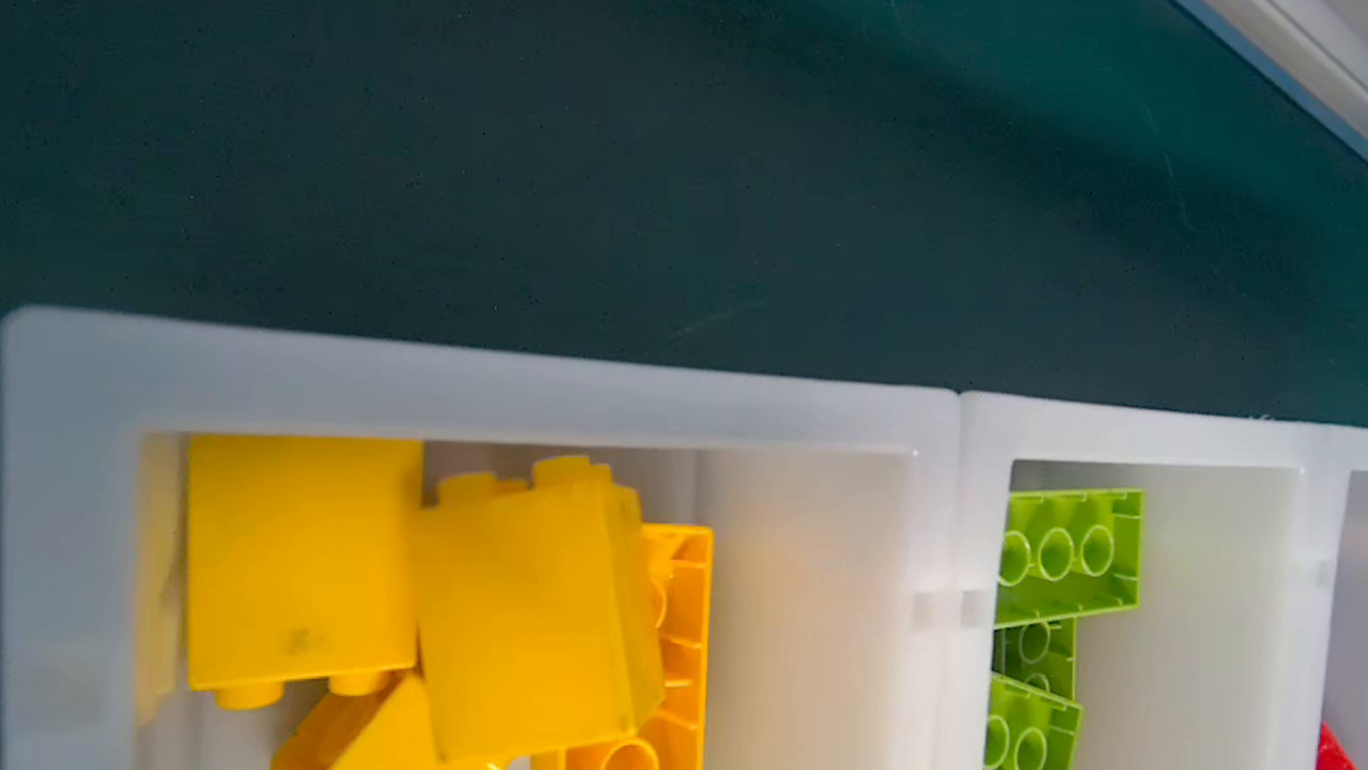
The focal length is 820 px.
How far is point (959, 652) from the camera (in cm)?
13.7
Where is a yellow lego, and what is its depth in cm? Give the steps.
Pixel: (517, 614)
Opposite edges: (419, 631), (659, 589)
Size in pixels = √((659 − 419)² + (631 − 589)²) = 244 px
Real size ≈ 4.0 cm
Depth = focal length × real size / size in pixels = 820 × 4.0 / 244 = 13.4 cm
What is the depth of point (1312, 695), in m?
0.200
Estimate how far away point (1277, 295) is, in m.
0.319
